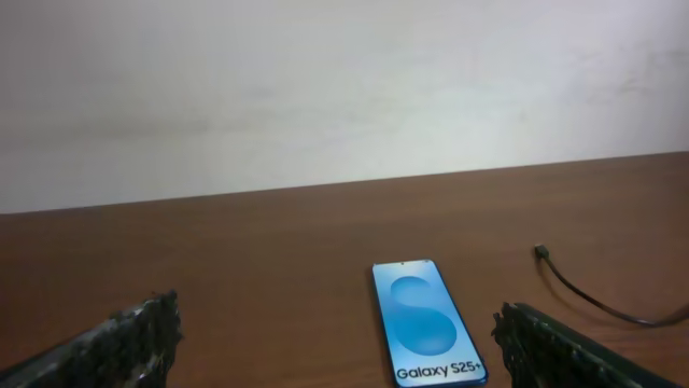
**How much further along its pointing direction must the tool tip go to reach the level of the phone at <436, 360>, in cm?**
13.3 cm.

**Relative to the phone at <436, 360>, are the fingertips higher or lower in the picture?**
Higher.

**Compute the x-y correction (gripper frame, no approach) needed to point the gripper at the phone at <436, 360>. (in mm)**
Right by 78 mm, down by 183 mm.

